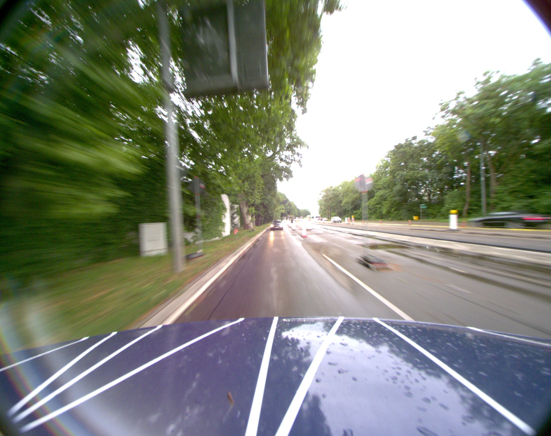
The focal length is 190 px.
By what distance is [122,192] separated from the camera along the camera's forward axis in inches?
289

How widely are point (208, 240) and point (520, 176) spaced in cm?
3176

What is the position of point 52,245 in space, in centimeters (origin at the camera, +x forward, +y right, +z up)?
(395, -457, -51)

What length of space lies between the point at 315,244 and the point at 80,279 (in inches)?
396

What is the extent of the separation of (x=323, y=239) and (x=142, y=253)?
10.8 metres

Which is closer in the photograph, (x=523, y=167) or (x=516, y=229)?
(x=516, y=229)

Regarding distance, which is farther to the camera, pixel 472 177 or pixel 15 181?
pixel 472 177

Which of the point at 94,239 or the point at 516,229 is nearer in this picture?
the point at 94,239

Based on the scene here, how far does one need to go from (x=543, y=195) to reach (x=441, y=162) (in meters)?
13.9

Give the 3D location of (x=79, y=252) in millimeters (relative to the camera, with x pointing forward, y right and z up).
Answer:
(6172, -6275, -1030)

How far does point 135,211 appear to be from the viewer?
25.5 ft

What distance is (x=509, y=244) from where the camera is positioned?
8407 millimetres

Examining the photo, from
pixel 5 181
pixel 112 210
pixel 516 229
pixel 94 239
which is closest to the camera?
pixel 5 181

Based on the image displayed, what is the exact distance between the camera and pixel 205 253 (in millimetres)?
8352

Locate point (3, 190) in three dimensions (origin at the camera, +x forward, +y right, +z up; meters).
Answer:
(3.54, -5.00, 0.55)

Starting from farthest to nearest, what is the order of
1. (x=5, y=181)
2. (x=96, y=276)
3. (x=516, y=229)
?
(x=516, y=229) > (x=96, y=276) > (x=5, y=181)

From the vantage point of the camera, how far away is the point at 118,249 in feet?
23.7

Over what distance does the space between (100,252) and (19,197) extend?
3.90 meters

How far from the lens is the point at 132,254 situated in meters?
7.71

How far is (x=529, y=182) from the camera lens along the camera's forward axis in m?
20.1

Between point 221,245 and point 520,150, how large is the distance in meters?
32.1

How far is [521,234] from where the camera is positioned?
37.2 feet

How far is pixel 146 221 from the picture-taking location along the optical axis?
8018 millimetres
